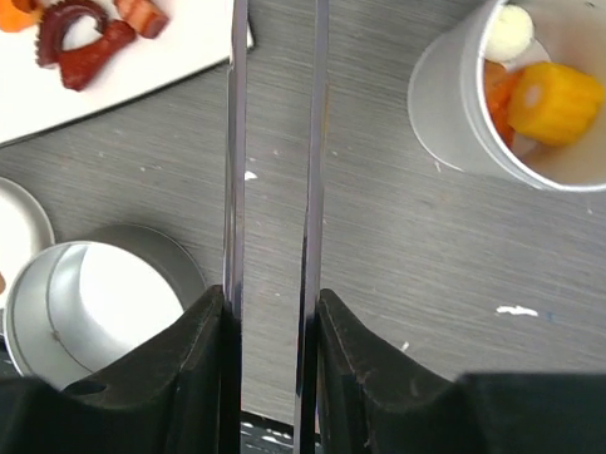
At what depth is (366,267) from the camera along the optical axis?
0.389 meters

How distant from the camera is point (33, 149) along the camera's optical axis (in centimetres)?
37.7

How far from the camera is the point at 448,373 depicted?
0.403m

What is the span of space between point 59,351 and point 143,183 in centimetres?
15.6

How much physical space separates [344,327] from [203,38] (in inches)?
11.68

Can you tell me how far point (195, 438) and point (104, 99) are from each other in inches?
12.92

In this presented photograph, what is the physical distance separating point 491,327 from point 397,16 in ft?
0.813

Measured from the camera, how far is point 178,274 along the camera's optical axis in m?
0.352

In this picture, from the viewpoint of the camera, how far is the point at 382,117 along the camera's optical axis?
37.1 cm

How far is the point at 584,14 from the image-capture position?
28.8 cm

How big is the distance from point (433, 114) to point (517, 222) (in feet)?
0.423

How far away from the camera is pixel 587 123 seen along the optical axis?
31.0cm

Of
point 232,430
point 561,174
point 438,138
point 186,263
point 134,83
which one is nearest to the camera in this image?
point 232,430

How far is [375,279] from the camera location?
391mm

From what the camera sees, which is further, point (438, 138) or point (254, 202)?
point (254, 202)

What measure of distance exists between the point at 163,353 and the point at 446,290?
332 millimetres

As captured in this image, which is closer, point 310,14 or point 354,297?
point 310,14

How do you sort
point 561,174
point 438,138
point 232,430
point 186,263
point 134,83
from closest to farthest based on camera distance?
point 232,430 → point 561,174 → point 438,138 → point 134,83 → point 186,263

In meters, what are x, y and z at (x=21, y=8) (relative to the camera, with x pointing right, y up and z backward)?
(-0.192, 0.150, -0.327)

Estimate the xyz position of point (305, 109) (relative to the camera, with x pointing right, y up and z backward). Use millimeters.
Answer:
(2, 87, -371)

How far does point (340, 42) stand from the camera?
36.3 centimetres

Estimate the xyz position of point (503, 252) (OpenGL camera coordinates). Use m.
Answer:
(0.154, -0.020, -0.386)
